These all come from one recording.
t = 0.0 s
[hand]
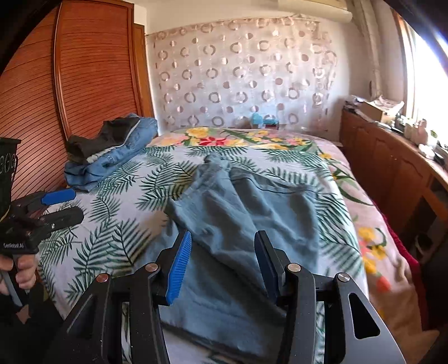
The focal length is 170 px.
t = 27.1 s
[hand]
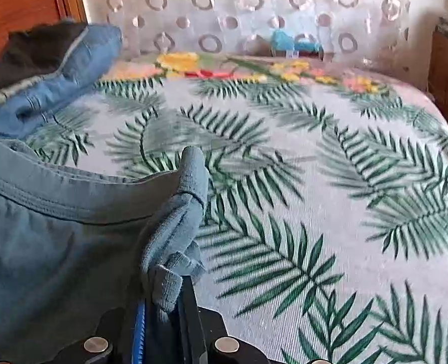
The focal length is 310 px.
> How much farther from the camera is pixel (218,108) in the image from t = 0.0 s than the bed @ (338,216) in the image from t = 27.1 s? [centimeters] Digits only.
203
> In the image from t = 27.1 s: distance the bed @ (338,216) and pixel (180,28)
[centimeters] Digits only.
238
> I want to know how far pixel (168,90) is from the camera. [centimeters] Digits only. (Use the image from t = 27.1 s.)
47
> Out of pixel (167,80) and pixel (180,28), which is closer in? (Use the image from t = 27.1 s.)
pixel (167,80)
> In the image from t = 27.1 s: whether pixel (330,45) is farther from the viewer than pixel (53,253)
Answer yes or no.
yes
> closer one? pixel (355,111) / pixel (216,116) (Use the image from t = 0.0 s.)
pixel (355,111)
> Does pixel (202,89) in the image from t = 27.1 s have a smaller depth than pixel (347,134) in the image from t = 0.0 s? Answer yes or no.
yes
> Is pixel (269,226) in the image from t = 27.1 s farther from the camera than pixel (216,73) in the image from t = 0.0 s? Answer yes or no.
no
